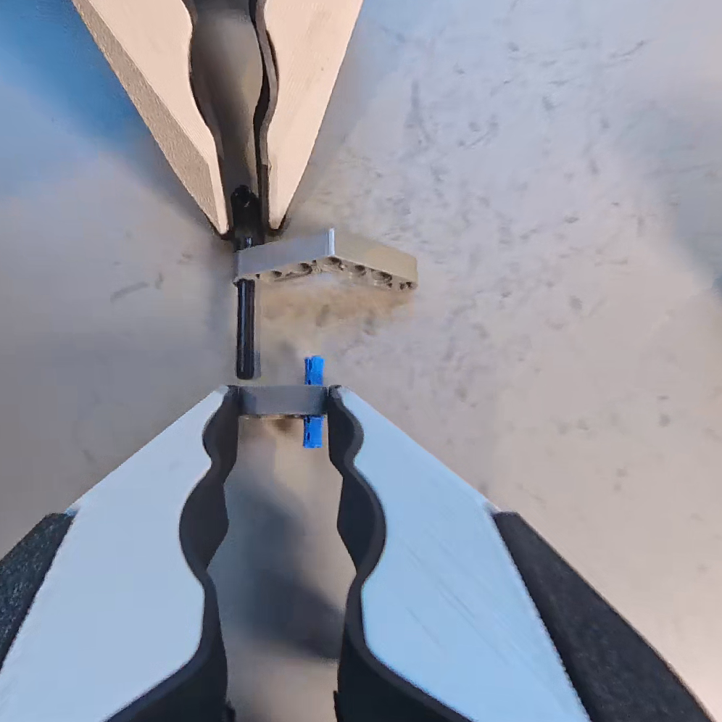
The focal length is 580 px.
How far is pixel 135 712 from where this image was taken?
5.6 centimetres

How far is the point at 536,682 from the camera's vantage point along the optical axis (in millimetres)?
66

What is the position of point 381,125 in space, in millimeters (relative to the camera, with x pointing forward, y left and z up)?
(187, -3, 66)

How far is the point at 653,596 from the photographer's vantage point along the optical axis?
15.5cm

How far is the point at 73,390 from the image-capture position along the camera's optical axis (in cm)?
15.4

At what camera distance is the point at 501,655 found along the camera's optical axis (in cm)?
6.9

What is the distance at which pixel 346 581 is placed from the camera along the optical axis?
147 mm

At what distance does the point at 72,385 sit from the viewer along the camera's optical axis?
0.15 metres

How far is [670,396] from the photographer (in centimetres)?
17.2

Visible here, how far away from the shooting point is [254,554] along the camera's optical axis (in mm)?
147
